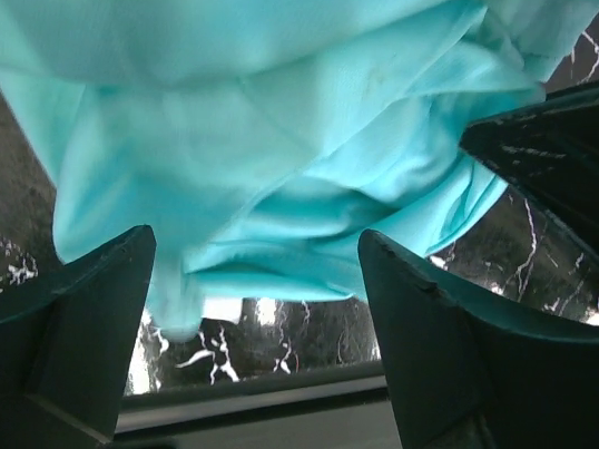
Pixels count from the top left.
Quick one: fingertip distance to the teal cloth at 256,87 in centimetres?
Approx. 5.4 centimetres.
